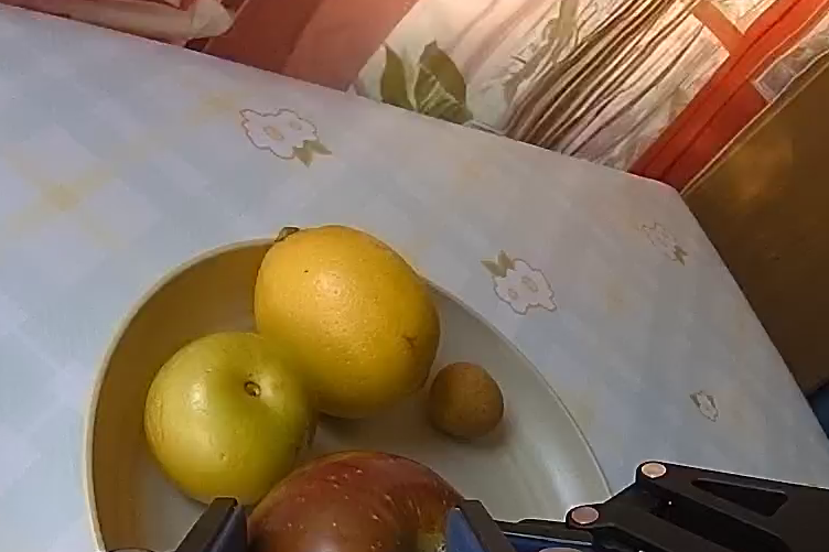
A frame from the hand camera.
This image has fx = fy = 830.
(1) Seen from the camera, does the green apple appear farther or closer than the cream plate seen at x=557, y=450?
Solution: closer
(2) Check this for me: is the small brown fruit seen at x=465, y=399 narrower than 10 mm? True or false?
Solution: False.
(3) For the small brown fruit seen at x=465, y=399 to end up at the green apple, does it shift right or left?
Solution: left
